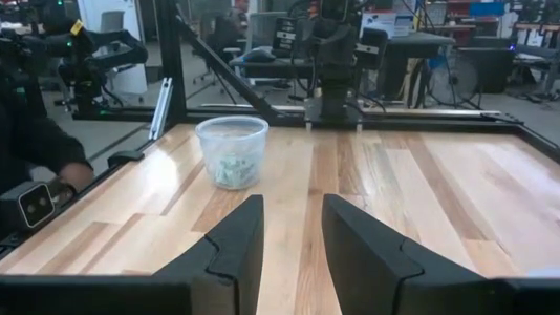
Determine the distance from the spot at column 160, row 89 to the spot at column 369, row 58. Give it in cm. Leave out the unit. 44.5
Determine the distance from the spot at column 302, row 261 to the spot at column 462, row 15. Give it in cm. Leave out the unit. 344.4
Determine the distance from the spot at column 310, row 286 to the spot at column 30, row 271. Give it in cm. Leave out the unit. 28.7
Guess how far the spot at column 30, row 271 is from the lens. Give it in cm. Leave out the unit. 33.8
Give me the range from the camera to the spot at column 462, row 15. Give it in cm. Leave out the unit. 307.7
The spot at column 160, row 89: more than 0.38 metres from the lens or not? Yes.
